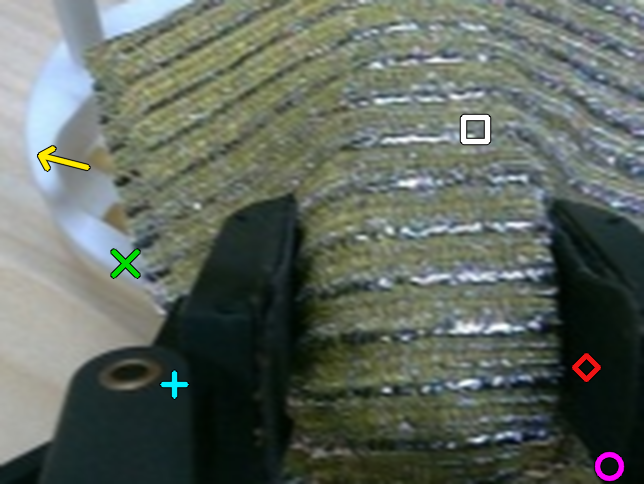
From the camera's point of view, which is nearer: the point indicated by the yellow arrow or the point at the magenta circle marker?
The point at the magenta circle marker.

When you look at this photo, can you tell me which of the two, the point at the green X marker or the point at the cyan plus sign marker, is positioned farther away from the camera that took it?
The point at the green X marker.

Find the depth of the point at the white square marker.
About 3.8 inches.

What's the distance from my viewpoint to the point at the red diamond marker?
About 3.3 inches.

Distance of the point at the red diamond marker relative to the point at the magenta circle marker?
About 0.4 inches.

